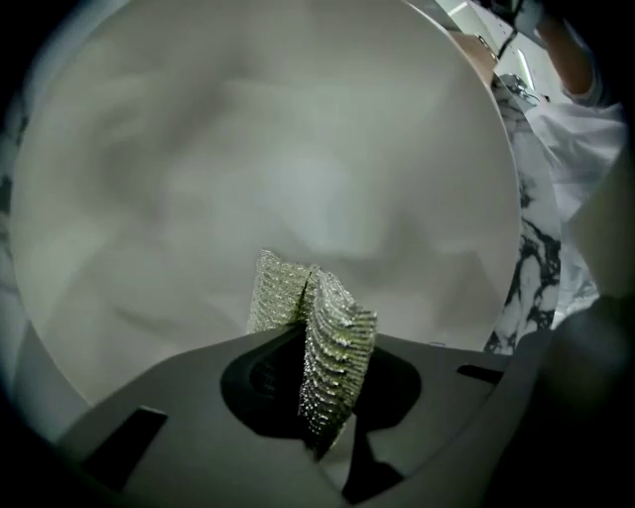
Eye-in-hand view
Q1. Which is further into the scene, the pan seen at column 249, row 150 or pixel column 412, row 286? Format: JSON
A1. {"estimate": "pixel column 412, row 286"}

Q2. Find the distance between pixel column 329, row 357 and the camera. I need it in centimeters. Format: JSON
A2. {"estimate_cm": 7.3}

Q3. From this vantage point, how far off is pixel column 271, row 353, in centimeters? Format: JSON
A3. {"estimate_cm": 6.6}

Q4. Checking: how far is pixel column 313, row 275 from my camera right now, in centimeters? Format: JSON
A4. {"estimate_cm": 10.6}

